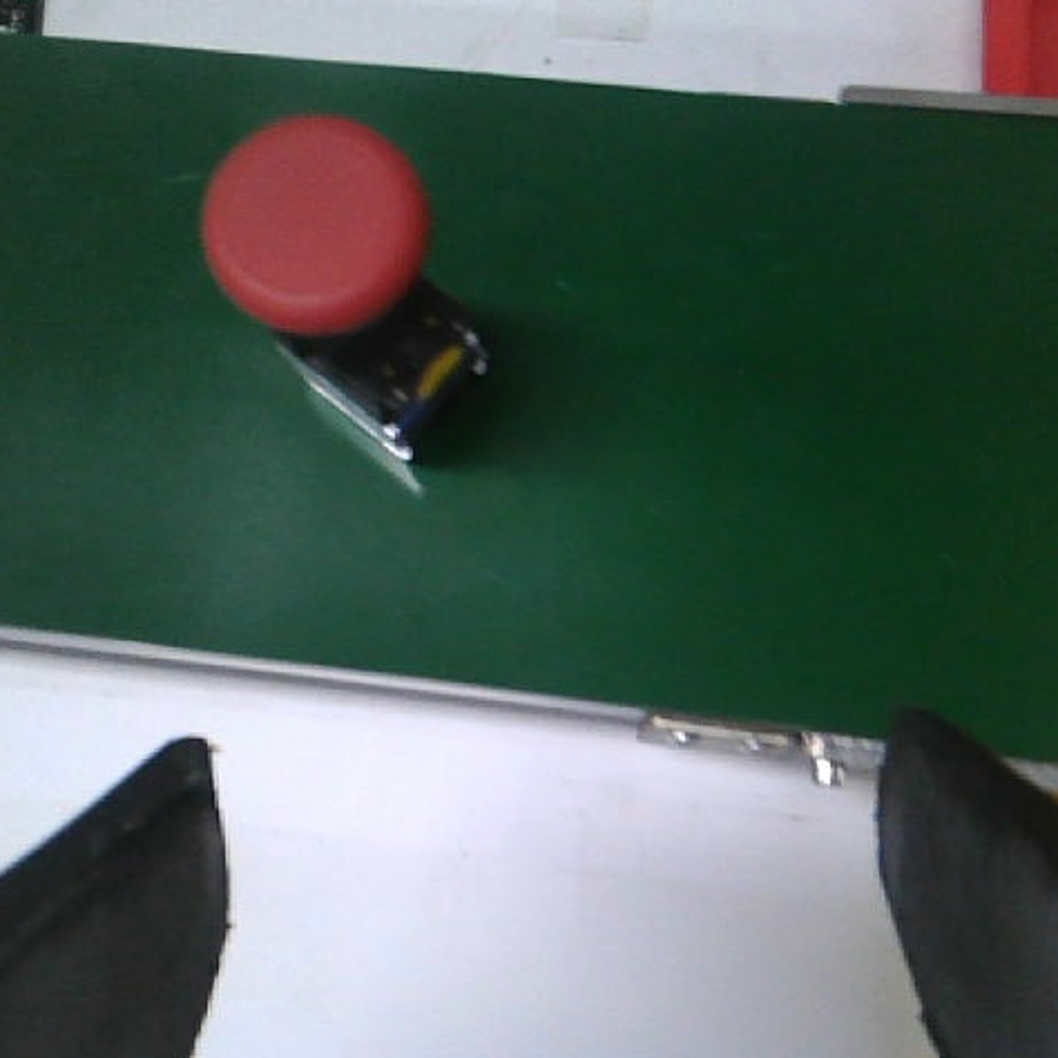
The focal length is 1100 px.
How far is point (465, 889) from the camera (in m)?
0.297
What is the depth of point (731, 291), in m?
0.260
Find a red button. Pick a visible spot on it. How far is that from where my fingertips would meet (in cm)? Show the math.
Where the fingertips would meet: at (567, 811), depth ≈ 11.7 cm
Red button: at (315, 206), depth ≈ 18.7 cm
Forward = object depth - fingertip depth = 18.7 - 11.7 = 7.0 cm
Right of the fingertips ≈ -4.1 cm
Down from the fingertips ≈ -8.3 cm
Total distance = √(forward² + right² + down²) = √(7.0² + (-4.1)² + (-8.3)²) = 11.6 cm
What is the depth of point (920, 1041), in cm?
28.3
